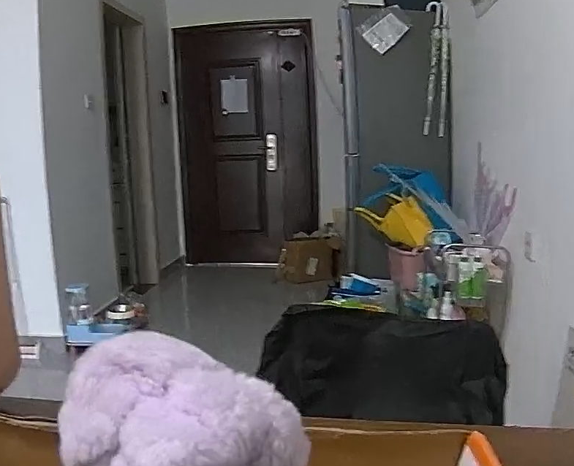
Would you say the spot at (121, 268) or the spot at (72, 2) is farther from the camera?
=> the spot at (121, 268)
Am I right that the spot at (537, 214) is closer to the camera than the spot at (488, 407), or not? Write 1 for yes and 0 for no.
=> 0
Which one is closer up, the spot at (28, 45) or the spot at (313, 263)?
=> the spot at (28, 45)
If I'm looking through this camera, how far away is the spot at (47, 338)? A rough figure will do. Don't use digits.
=> two hundred sixty-three centimetres
